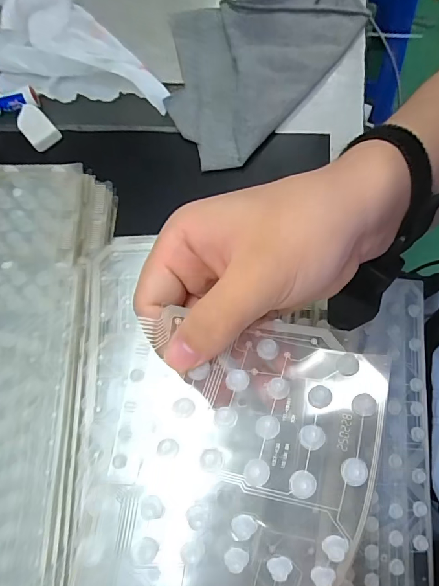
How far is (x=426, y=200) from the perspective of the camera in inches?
8.36

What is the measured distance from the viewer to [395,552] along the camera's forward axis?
0.24 meters

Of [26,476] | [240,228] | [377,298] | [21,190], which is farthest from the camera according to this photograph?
[21,190]

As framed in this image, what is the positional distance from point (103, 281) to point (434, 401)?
28.4cm

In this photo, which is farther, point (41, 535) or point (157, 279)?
point (41, 535)

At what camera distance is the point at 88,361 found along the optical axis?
300mm

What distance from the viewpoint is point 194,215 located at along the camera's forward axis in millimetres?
179

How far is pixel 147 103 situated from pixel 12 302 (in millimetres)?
213

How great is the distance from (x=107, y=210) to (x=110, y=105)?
4.42 inches

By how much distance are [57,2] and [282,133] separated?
0.24 metres

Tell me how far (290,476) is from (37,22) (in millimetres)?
457

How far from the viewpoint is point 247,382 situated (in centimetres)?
17.0

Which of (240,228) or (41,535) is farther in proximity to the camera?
(41,535)

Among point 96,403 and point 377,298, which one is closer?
point 377,298

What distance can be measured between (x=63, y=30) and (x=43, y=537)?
0.44m

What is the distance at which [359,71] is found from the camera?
1.274 ft

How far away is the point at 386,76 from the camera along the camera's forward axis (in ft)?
4.34

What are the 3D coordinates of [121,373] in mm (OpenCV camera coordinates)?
(-70, 63, 291)

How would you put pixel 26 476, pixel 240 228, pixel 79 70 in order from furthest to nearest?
pixel 79 70, pixel 26 476, pixel 240 228

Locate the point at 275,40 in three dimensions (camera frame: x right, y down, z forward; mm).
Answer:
(56, -224, 390)

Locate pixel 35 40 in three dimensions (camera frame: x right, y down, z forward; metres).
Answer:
(-0.163, -0.223, 0.420)

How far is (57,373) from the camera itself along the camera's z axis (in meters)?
0.29

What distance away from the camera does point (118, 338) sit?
0.989 feet
